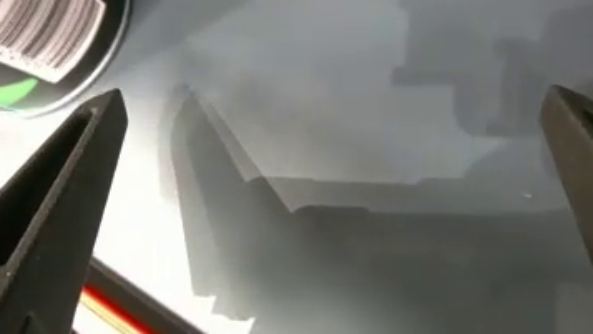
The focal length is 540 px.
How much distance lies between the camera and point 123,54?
0.148 metres

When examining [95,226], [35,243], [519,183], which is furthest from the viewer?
[519,183]

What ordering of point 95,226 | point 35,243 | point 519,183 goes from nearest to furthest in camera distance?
point 35,243 < point 95,226 < point 519,183

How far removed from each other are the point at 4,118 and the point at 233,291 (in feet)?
0.283

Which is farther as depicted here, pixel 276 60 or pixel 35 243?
pixel 276 60

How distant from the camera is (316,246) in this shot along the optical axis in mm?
138

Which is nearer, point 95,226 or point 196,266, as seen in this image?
point 95,226

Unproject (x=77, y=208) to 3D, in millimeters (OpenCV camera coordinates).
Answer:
(-39, 7, 96)

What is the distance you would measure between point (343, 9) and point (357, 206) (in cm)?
5.2

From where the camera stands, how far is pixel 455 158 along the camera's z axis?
13.5 cm

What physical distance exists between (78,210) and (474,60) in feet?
0.324

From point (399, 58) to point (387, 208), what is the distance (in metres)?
0.038

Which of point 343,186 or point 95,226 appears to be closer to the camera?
point 95,226

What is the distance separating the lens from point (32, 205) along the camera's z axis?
3.55 inches

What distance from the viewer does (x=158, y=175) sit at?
14.6cm

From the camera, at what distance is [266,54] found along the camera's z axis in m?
0.142

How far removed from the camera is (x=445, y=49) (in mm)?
136

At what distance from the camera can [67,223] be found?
91 millimetres

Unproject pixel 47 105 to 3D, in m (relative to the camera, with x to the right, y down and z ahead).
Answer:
(-0.071, -0.017, 0.151)

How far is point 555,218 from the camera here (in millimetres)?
131

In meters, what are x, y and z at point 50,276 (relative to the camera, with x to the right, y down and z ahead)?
(-0.039, 0.017, 0.085)

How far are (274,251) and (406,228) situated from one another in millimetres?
34

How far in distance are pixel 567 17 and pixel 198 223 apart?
108 mm
